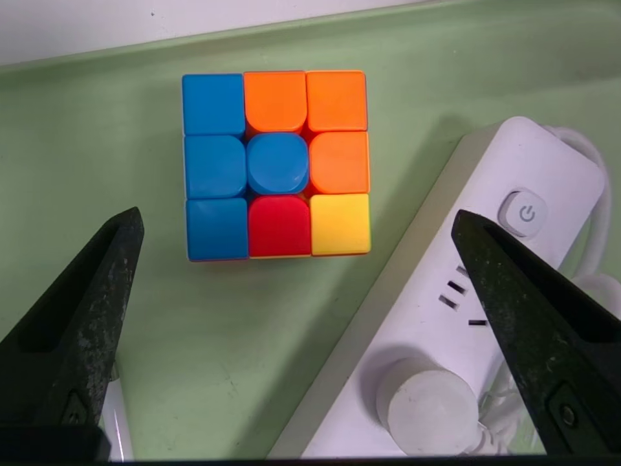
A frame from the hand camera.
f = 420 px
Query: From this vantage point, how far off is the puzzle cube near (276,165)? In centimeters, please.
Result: Estimated at 12.5 cm.
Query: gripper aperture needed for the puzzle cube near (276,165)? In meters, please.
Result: Maybe 0.056 m.
